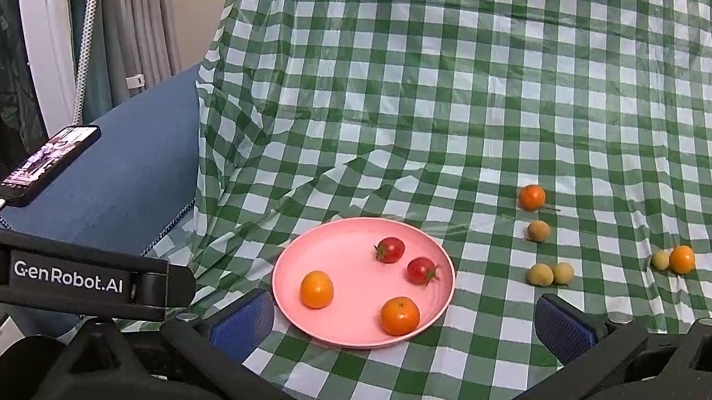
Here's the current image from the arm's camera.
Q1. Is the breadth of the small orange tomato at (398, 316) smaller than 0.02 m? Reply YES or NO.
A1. NO

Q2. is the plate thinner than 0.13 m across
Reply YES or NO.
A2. NO

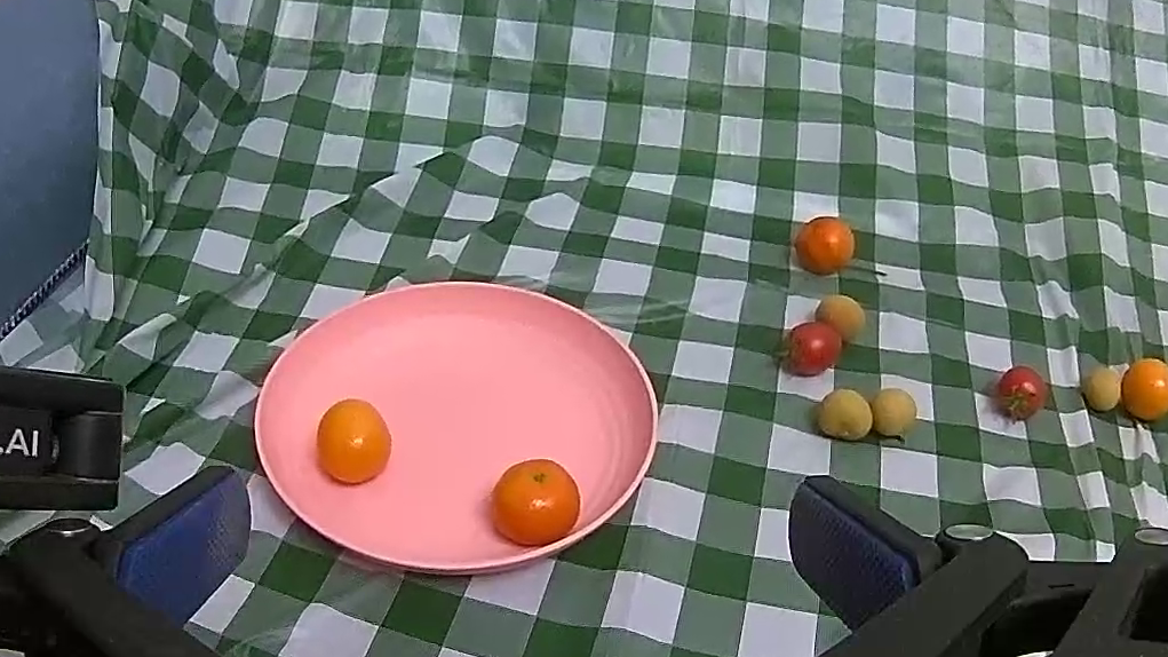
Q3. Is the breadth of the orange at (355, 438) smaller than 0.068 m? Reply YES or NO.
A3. YES

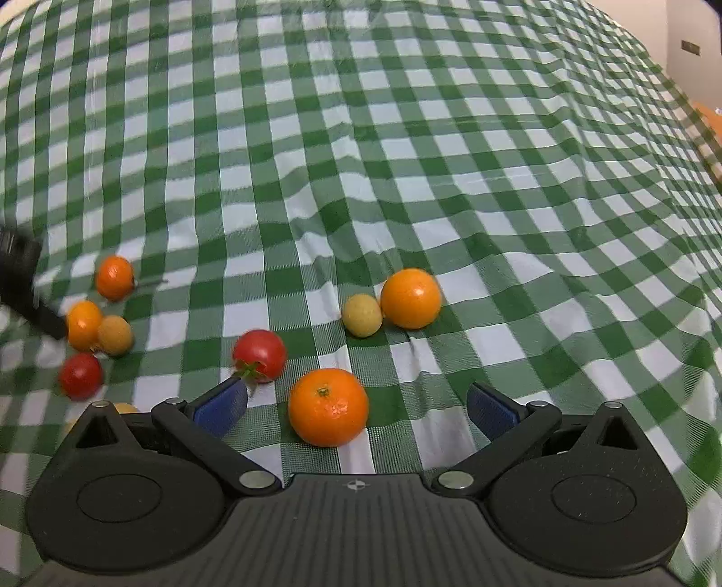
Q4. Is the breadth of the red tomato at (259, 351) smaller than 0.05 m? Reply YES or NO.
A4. YES

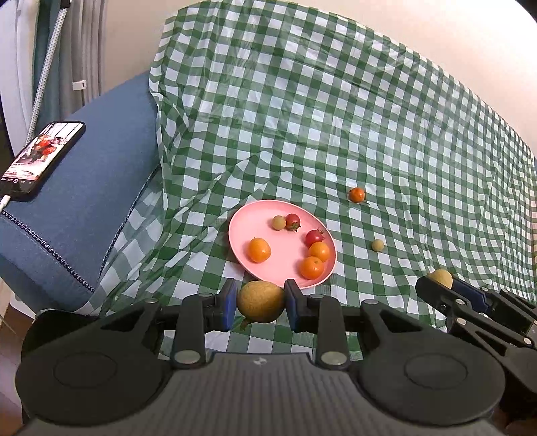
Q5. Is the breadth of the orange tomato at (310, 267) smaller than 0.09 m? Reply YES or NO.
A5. YES

